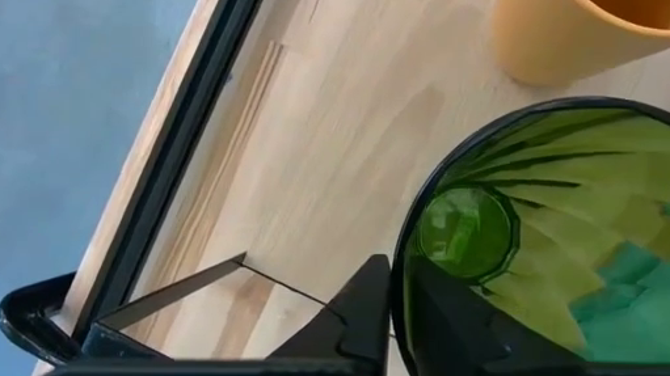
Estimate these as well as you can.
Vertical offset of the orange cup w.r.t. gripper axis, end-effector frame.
6.6 cm up
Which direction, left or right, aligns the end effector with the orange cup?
Right
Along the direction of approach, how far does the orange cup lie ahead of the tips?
5.2 cm
